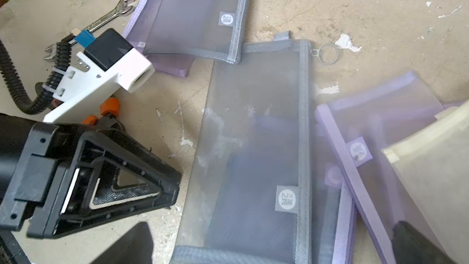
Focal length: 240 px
Along the direction of approach, how far does the wrench at pixel x=124, y=8 lie ahead of the tips? No need to be exact. Use a full sentence.

The axial distance from the jaws to the wrench at pixel x=124, y=8 is 13 inches.

How far must the end effector travel sideways and vertically to aim directly at the wrench at pixel x=124, y=8? No need to be exact. Use a full sentence.

To face the wrench at pixel x=124, y=8 head-on, the hand should translate 9 inches left and 1 inch up.

